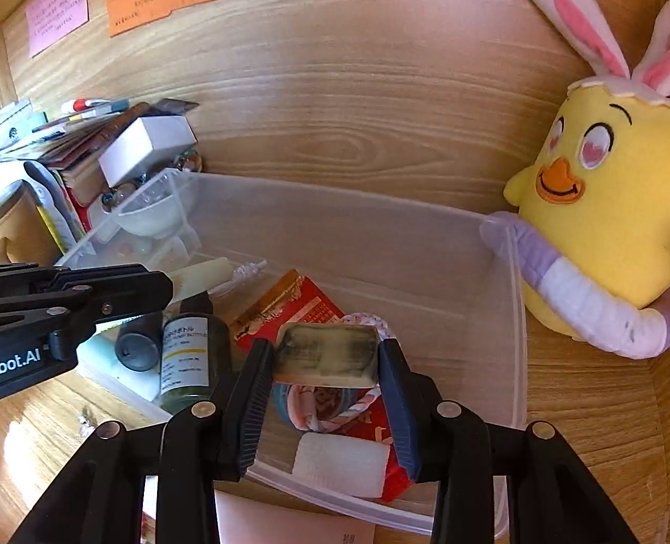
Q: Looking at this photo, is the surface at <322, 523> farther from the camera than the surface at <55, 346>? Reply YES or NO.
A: YES.
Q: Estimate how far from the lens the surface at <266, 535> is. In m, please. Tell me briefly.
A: Depth: 0.12 m.
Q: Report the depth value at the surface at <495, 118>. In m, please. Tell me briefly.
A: 0.22 m or so.
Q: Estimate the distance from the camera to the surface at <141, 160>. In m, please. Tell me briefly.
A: 0.23 m, roughly.
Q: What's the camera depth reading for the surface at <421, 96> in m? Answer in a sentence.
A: The surface at <421, 96> sits about 0.23 m away.
